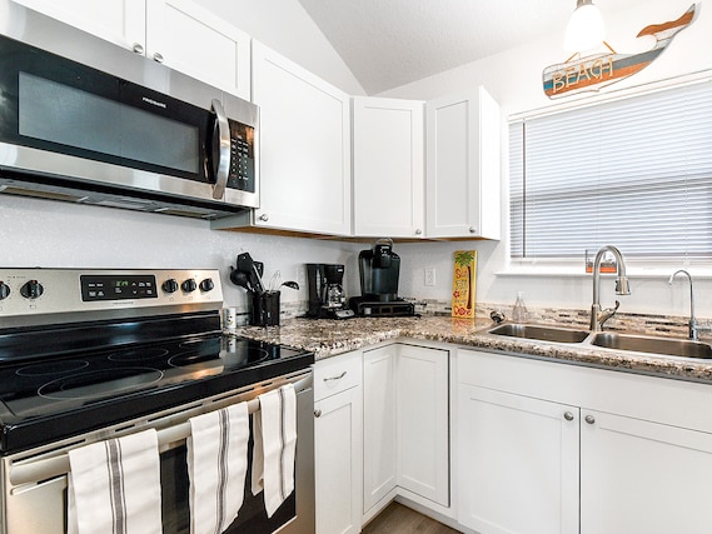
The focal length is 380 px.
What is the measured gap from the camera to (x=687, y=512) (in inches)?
47.8

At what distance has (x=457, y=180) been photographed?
2.14 meters

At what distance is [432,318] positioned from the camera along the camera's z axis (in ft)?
7.61

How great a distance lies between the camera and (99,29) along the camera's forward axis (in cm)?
121

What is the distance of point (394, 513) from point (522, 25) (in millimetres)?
2663

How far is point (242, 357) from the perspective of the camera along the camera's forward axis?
1.28m

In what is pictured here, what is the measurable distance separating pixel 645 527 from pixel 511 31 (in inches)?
93.1

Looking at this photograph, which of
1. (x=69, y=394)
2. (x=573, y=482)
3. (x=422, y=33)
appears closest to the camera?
(x=69, y=394)

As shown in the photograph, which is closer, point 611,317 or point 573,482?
point 573,482

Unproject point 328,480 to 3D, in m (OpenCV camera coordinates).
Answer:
(-0.11, 0.83, 1.48)

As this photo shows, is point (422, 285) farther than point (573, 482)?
Yes

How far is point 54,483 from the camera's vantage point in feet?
2.54

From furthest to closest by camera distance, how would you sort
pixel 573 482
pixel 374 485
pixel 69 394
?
1. pixel 374 485
2. pixel 573 482
3. pixel 69 394

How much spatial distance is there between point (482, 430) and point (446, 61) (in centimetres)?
216

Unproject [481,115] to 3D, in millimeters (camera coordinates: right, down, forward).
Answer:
(681, -823, 2058)

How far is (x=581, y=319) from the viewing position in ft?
6.48

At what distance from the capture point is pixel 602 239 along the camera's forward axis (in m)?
2.00

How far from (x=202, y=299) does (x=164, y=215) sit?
1.32 ft

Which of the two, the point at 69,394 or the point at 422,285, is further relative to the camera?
the point at 422,285

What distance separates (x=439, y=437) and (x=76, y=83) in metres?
1.90

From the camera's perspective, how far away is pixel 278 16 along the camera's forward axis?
2173 mm

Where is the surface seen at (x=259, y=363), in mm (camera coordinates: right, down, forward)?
(-298, 299, 1186)

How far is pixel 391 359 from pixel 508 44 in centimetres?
193
